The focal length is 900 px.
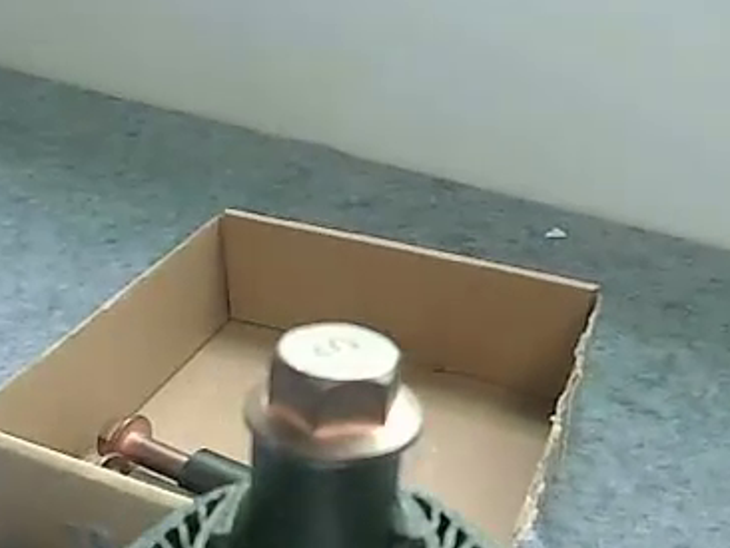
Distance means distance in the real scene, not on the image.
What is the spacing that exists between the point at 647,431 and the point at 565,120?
0.644ft

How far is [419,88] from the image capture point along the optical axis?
19.66 inches

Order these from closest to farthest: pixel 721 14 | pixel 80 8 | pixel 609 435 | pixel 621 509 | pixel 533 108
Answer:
pixel 621 509, pixel 609 435, pixel 721 14, pixel 533 108, pixel 80 8

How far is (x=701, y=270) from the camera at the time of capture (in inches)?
16.89

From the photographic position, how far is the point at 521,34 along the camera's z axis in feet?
1.502

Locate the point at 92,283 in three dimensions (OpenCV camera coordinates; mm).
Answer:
(-122, 5, 407)

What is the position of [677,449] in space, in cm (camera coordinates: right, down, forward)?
(11.1, 6.2, 31.5)

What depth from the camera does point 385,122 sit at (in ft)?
1.703

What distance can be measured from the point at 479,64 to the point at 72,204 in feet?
0.736

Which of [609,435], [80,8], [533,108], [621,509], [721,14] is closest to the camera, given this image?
[621,509]

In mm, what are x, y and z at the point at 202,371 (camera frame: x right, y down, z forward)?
(-63, 38, 347)

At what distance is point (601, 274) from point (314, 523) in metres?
0.341

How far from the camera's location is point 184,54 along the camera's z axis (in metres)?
0.573

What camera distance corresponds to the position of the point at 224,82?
56.7 cm

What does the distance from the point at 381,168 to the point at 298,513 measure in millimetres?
427

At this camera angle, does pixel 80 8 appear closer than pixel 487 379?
No

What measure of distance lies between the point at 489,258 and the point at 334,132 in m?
0.154

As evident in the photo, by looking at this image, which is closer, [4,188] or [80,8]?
[4,188]

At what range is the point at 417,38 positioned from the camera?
0.488m

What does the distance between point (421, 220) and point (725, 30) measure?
164mm

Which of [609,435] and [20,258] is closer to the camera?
[609,435]

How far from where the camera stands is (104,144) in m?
0.544

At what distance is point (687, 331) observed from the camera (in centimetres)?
38.2
